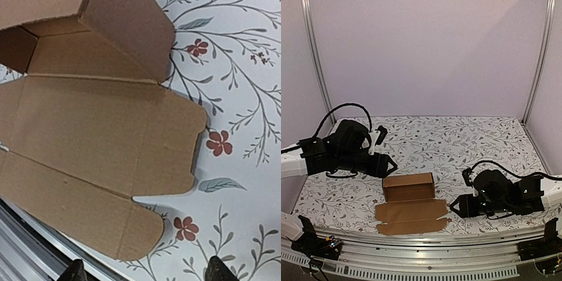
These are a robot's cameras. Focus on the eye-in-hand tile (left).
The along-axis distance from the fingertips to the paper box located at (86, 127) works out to 0.147m.
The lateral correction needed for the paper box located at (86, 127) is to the left.
